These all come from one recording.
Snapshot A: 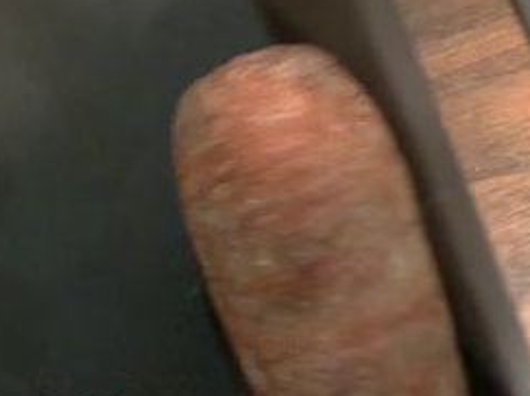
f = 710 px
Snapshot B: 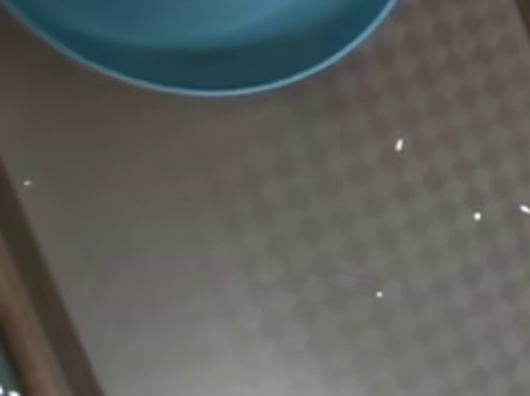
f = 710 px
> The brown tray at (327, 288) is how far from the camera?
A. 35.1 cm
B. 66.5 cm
A
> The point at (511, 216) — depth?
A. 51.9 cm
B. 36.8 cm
B
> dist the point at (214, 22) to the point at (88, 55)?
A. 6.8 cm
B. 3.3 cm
A
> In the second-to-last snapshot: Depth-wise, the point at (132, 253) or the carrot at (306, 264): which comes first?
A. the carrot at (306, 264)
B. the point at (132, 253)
A
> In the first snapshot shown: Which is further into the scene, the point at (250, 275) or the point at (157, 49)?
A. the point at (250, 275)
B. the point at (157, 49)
B
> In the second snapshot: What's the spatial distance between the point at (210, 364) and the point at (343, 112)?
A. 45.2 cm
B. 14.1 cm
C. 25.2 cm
B
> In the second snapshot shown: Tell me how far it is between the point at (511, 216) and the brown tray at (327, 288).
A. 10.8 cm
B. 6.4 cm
A
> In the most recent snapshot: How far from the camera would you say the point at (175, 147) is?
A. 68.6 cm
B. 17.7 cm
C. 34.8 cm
C
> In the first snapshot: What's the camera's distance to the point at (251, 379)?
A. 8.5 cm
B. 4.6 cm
A
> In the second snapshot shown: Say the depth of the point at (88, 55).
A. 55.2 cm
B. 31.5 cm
B
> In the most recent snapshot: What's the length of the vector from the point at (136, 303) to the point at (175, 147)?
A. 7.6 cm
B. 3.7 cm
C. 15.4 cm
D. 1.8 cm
A
